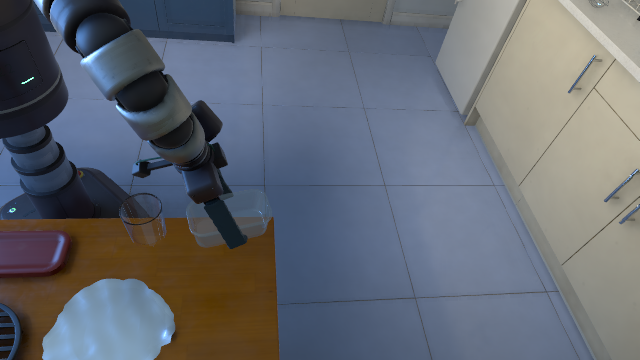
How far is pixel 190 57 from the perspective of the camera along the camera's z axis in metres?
2.588

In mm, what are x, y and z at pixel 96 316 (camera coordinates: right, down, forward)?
(-413, 252, 765)

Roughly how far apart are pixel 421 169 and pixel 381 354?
1017mm

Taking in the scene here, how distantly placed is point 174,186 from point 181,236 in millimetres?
1091

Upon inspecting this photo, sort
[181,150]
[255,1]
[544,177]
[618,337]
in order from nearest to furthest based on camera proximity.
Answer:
1. [181,150]
2. [618,337]
3. [544,177]
4. [255,1]

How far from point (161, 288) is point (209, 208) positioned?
0.228 m

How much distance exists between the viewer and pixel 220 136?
216.8 cm

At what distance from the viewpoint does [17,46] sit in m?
0.928

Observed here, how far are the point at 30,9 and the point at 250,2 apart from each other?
7.191ft

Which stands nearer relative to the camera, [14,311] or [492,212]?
[14,311]

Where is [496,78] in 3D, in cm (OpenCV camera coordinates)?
(92.6, -53.2, 217.3)

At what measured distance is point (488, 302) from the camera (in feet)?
5.689

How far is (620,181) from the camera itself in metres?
1.443

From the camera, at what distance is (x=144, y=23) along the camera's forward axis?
100.87 inches

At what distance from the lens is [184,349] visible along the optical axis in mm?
748

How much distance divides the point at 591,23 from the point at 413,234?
3.528 feet

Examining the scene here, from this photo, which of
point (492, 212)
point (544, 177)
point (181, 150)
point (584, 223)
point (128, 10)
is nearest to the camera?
point (181, 150)

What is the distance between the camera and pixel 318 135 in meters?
2.271

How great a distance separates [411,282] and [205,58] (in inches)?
72.35

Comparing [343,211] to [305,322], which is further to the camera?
[343,211]

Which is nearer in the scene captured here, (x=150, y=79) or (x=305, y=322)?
(x=150, y=79)

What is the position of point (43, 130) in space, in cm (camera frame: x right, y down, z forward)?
(-80.8, -14.5, 121.0)

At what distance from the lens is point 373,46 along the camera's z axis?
295.6cm
